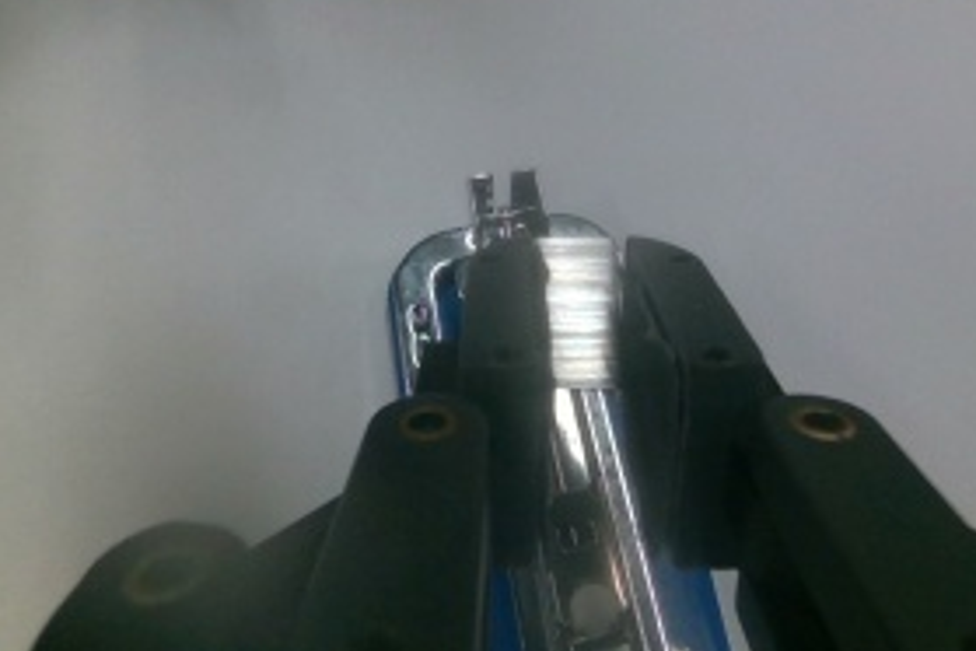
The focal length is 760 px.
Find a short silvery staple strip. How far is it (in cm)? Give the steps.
Pixel: (575, 313)
Edges: (574, 237), (591, 386)
Apparent size = √((591 - 574)² + (386 - 237)²) = 150 px
Physical size ≈ 1.9 cm
Distance from the camera = focal length · physical size / apparent size = 760 · 1.9 / 150 = 9.6 cm
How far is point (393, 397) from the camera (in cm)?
17.5
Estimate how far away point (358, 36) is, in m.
0.239
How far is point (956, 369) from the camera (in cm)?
17.8
